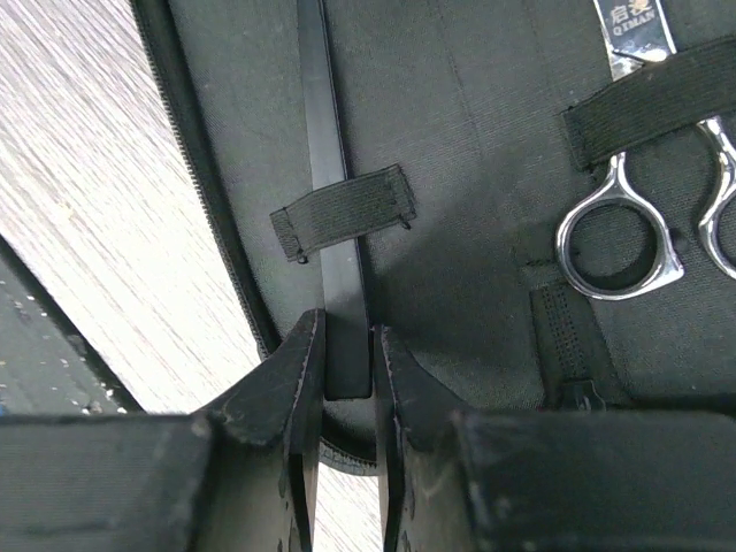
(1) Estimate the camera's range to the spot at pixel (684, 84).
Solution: 10.9 centimeters.
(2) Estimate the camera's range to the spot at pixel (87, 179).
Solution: 18.5 centimeters.
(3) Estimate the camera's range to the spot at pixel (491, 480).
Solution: 3.2 centimeters.
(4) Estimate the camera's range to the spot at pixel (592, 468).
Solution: 3.2 centimeters.
